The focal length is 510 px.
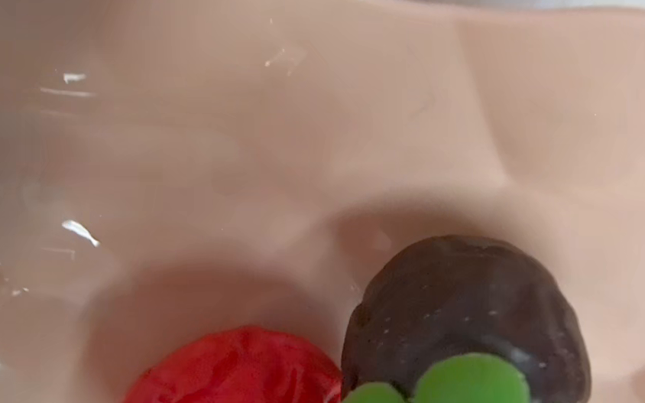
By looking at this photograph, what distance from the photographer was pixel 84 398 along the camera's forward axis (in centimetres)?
16.4

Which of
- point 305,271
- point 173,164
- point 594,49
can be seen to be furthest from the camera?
point 305,271

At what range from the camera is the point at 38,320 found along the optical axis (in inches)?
5.90

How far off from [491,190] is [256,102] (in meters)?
0.060

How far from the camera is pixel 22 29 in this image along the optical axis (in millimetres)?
88

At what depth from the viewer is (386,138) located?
4.67 inches

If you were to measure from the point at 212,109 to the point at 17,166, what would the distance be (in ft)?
0.128

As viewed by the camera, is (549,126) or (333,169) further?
(333,169)

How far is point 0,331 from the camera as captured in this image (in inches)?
5.72

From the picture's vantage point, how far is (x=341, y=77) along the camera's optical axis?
10.3 cm

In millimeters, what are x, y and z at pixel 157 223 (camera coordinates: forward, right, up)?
(140, -40, -5)

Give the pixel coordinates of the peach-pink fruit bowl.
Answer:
(230, 128)

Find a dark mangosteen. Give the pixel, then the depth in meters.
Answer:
(459, 310), 0.100 meters

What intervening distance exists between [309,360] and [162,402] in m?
0.036

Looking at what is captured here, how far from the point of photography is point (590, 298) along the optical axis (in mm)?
128

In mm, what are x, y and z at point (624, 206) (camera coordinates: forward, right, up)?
(103, 67, -1)

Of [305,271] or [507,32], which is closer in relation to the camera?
[507,32]

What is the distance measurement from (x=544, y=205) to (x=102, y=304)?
122mm

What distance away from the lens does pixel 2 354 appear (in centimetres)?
14.9
